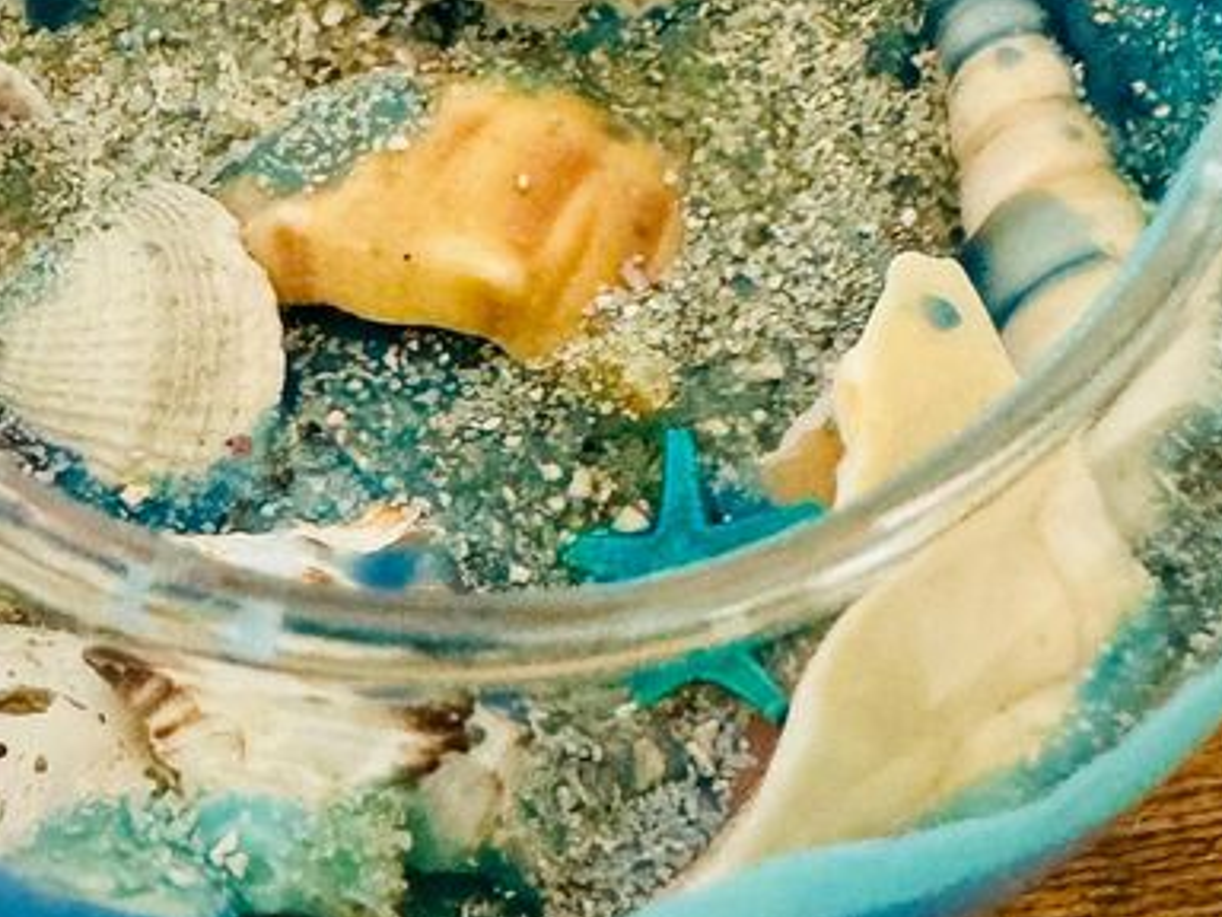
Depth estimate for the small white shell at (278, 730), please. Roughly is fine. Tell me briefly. 22 cm, roughly.
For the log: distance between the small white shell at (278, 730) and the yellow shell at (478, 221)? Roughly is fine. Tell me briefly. About 4 cm, straight-line.
